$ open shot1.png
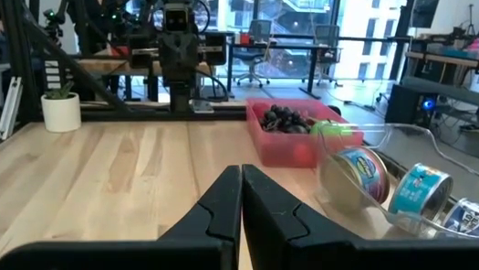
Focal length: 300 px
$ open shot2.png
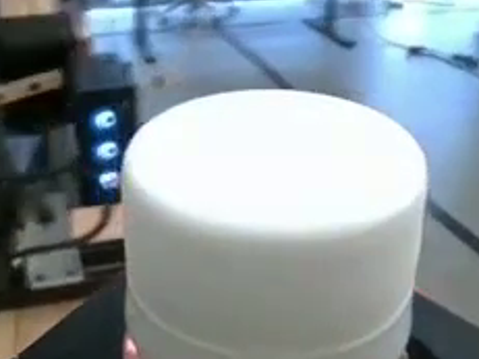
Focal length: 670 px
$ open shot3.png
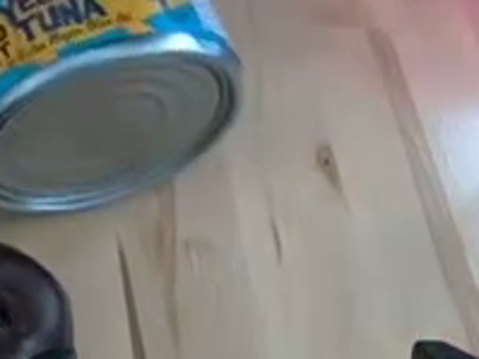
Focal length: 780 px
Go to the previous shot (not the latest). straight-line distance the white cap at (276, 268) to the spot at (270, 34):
5.04 m
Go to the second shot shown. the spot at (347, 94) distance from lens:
3.82 m
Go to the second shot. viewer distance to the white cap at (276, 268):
0.05 m
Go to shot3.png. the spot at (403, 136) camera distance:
0.32 m
